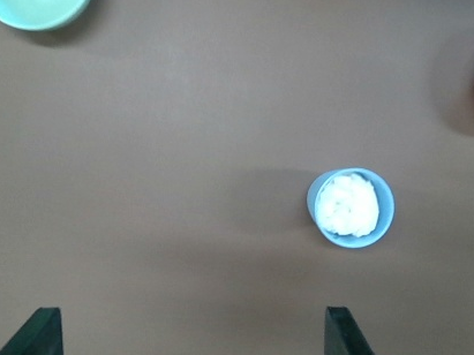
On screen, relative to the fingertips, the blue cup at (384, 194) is higher.
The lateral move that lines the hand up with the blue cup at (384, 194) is 18.9 cm to the right.
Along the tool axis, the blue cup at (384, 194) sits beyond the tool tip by 33.0 cm.
